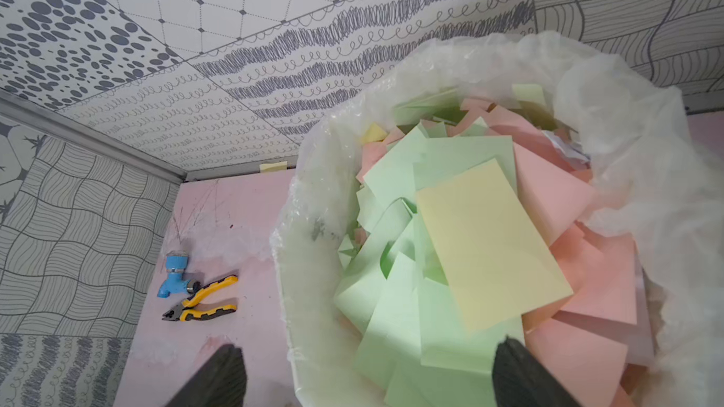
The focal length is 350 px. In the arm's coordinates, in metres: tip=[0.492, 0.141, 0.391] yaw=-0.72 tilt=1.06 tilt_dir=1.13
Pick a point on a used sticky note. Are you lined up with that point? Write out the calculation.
Used sticky note: at (388, 343)
Where the gripper would land if it went straight down: (458, 371)
Error right in the image ≈ -0.042 m
Error up in the image ≈ 0.014 m
Image right, in the arm's axes = (cos(yaw), sin(yaw)) = (cos(-0.72), sin(-0.72)) = (0.752, -0.659)
Image up, in the arm's axes = (-sin(yaw), cos(yaw)) = (0.659, 0.752)
Move = error right × image right + error up × image up = -0.042 × (0.752, -0.659) + 0.014 × (0.659, 0.752) = (-0.022, 0.038) m
New position = tip + move = (0.492, 0.141) + (-0.022, 0.038) = (0.470, 0.179) m
Length of the move = √((-0.022)² + 0.038²) = 0.044 m
Lined up (within 0.02 m)? 0.044 ≥ 0.02, so no
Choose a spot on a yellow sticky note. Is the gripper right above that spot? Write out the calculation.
Yellow sticky note: at (500, 267)
Where the gripper would land if it went straight down: (458, 371)
Error right in the image ≈ 0.029 m
Error up in the image ≈ 0.041 m
Image right, in the arm's axes = (cos(yaw), sin(yaw)) = (cos(-0.72), sin(-0.72)) = (0.752, -0.659)
Image up, in the arm's axes = (-sin(yaw), cos(yaw)) = (0.659, 0.752)
Move = error right × image right + error up × image up = 0.029 × (0.752, -0.659) + 0.041 × (0.659, 0.752) = (0.049, 0.012) m
New position = tip + move = (0.492, 0.141) + (0.049, 0.012) = (0.541, 0.153) m
Length of the move = √(0.049² + 0.012²) = 0.050 m
Lined up (within 0.02 m)? 0.050 ≥ 0.02, so no
